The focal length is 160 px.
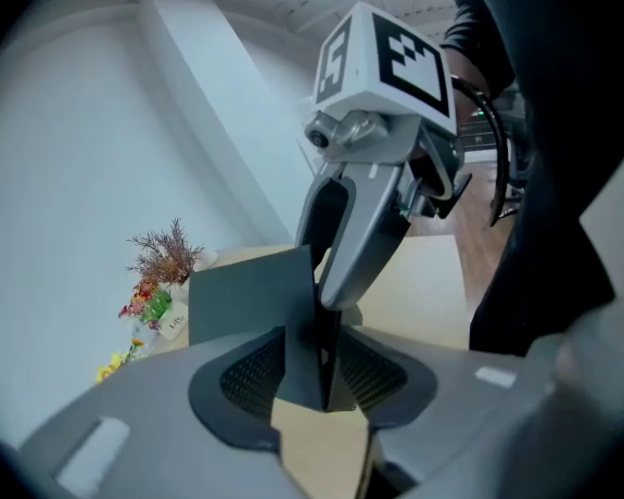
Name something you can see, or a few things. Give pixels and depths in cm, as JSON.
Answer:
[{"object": "thin lid", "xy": [251, 295], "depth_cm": 12.2}]

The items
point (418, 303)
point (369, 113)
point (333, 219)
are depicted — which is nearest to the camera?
point (369, 113)

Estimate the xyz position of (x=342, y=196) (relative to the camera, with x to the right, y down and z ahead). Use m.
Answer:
(0.028, -0.048, 0.144)

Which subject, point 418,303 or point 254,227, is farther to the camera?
point 254,227

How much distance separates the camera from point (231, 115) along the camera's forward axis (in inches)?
24.69

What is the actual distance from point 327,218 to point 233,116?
89.2 cm

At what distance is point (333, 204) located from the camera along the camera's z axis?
0.489 feet

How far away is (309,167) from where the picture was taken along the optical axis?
3.570 ft

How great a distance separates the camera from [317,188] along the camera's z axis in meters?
0.145

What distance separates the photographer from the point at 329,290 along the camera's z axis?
0.105 meters

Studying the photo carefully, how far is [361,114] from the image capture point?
0.091 m

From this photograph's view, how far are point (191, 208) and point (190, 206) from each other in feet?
0.042

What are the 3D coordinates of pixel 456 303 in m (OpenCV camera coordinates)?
(0.185, 0.069, 0.164)

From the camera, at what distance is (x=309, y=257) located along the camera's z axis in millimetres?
113

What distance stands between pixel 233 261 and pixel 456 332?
628mm

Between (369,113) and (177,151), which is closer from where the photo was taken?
(369,113)

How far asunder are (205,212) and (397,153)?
96.8 cm

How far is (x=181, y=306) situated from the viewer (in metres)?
0.410
